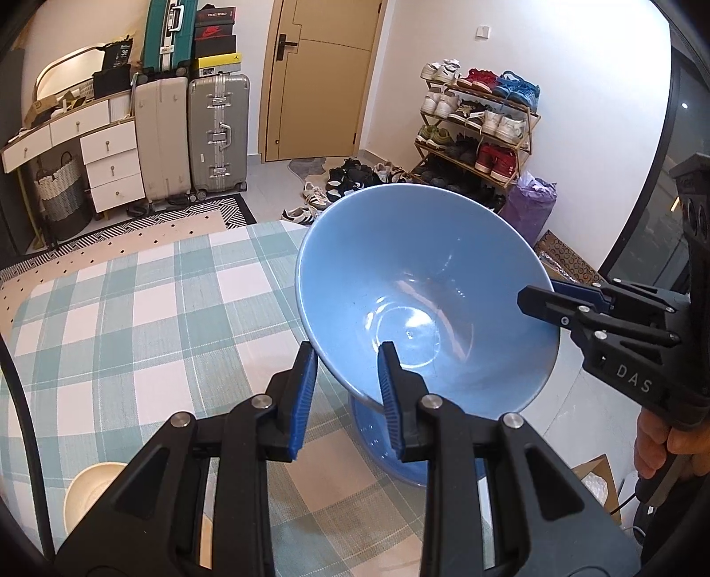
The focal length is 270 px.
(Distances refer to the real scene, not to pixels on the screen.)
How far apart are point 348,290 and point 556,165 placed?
6.961 feet

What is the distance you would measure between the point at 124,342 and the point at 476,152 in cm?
223.0

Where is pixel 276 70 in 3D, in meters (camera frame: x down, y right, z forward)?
(-2.082, -0.696, 2.037)

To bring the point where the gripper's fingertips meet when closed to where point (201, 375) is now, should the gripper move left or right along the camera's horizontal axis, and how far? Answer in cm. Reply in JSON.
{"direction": "left", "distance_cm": 22.9}

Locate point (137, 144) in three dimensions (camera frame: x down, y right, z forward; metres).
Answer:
(-0.964, -1.492, 1.313)

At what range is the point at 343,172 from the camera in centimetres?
243.9

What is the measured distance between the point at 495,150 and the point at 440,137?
54.0 cm

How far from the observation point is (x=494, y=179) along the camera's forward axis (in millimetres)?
1622

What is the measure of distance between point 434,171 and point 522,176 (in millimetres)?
875

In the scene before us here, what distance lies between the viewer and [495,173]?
5.248 ft

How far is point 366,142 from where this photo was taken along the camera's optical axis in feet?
10.44

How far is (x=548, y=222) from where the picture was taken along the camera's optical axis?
1610 mm

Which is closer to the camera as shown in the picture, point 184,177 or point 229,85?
point 229,85

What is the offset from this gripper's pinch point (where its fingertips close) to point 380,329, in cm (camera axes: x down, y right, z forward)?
(0.9, 3.0, 9.8)

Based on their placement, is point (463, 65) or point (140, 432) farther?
point (463, 65)

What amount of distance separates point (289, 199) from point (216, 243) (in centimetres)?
157.0

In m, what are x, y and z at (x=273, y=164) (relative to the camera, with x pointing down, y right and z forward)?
(-1.260, -0.791, 2.691)

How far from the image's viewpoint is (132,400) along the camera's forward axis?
0.970 ft

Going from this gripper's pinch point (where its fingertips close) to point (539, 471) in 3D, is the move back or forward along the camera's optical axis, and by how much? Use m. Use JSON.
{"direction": "back", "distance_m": 0.076}

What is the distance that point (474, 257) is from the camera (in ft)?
0.79

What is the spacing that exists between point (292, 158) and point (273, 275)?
2.72 m

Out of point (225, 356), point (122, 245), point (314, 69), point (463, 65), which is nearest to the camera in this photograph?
point (225, 356)

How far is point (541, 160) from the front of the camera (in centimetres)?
149.2

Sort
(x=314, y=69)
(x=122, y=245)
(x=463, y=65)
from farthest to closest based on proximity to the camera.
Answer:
(x=314, y=69) → (x=463, y=65) → (x=122, y=245)

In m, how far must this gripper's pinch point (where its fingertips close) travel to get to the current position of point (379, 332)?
0.10

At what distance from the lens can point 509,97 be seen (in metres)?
1.28

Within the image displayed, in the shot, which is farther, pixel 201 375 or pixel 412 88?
pixel 412 88
